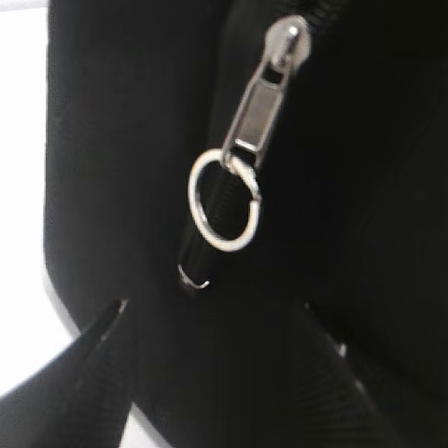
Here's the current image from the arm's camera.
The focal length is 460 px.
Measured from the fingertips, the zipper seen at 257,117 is 57 mm away.
